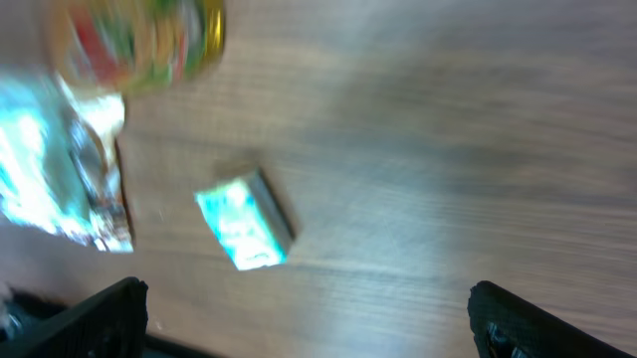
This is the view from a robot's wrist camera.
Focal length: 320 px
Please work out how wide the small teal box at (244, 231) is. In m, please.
0.057 metres.
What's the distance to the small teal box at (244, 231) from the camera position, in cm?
24.5 centimetres.
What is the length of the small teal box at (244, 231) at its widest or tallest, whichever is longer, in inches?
3.2 inches.
